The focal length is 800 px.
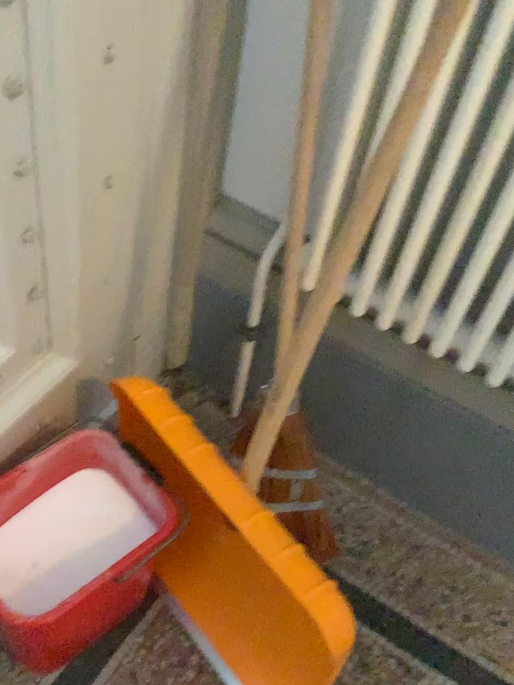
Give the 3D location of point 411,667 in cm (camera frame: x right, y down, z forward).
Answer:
(26, 55, 134)

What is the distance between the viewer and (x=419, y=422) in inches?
56.8

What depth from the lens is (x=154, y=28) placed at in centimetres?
108

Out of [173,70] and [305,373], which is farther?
[305,373]

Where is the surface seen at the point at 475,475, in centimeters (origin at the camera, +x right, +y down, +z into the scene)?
(39, 24, 144)

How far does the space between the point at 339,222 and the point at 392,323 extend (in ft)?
0.97

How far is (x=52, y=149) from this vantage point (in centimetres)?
100

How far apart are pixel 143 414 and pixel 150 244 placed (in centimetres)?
31

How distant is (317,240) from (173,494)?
1.61 feet

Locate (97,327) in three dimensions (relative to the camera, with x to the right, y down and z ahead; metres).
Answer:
(-0.27, -0.02, 1.33)

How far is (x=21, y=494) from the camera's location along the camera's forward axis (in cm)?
121

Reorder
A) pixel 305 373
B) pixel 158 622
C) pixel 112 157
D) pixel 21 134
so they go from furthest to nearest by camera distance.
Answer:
pixel 305 373 > pixel 158 622 > pixel 112 157 > pixel 21 134

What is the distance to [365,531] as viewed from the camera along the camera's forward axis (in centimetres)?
151

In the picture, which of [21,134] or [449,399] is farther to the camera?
[449,399]

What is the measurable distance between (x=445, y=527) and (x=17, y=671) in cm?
81

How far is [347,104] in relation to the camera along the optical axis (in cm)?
110

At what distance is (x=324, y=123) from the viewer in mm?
1145

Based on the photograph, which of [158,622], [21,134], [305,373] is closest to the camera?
[21,134]

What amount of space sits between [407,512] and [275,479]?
0.34 meters

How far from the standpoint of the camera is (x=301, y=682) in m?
1.22

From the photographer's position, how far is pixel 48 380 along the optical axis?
1246 mm

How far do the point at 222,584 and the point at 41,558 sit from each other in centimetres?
30
